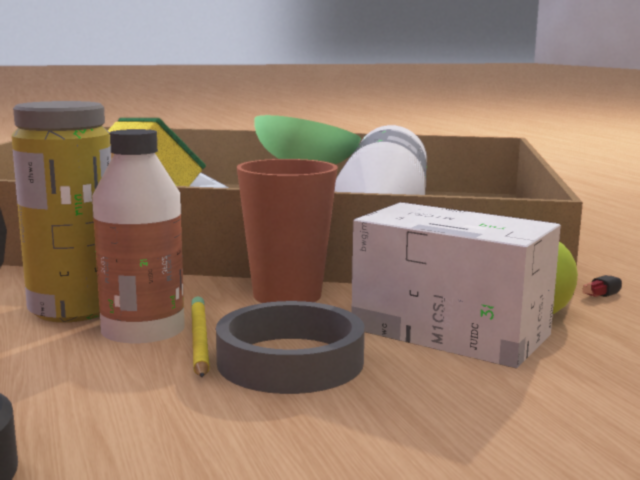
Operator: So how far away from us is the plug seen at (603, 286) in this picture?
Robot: roughly 612 mm
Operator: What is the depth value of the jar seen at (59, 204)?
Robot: roughly 526 mm
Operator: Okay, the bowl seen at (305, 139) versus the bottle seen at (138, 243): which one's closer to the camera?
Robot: the bottle
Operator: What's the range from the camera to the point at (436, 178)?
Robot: roughly 1010 mm
